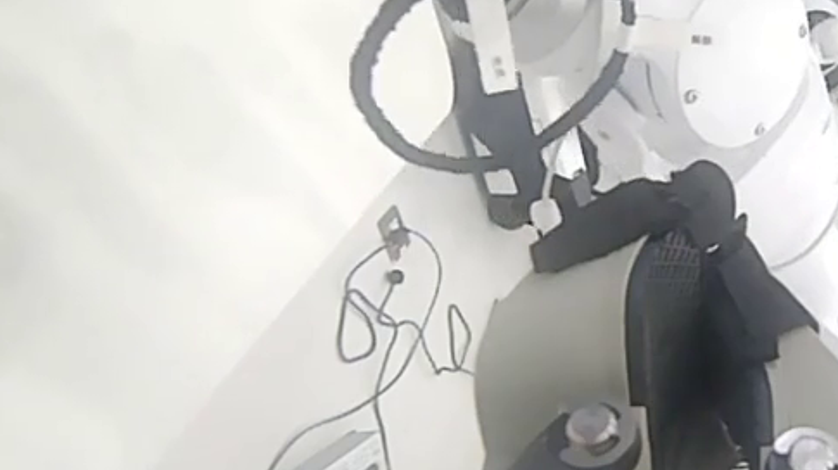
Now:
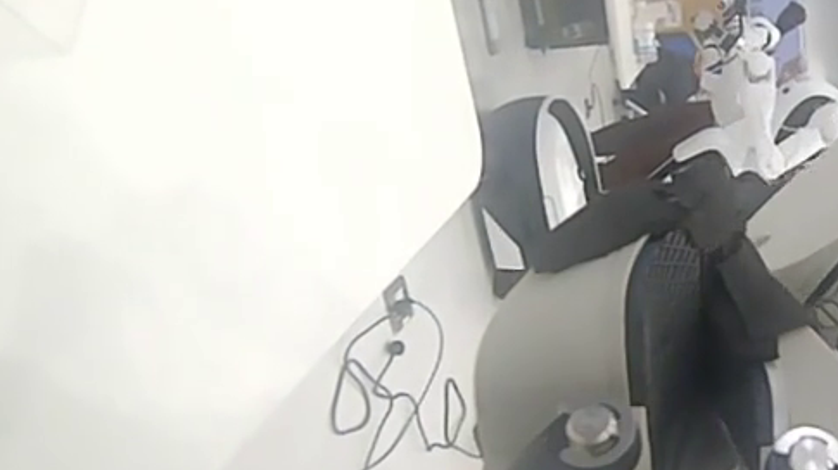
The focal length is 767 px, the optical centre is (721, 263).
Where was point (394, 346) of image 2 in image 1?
[393, 275]
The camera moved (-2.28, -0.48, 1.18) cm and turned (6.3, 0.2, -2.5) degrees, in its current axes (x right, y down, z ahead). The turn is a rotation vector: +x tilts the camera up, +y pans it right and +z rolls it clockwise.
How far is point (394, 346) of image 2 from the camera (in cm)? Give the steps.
Match in image 1: (393, 275)
Lens distortion: small
Corrected for the turn = (393, 275) rotated by (-6.3, -0.2, 2.5) degrees = (386, 345)
Parallax in x = 386 - 394 = -8 px, too small to triangulate
Estimated depth ~ 189.2 cm
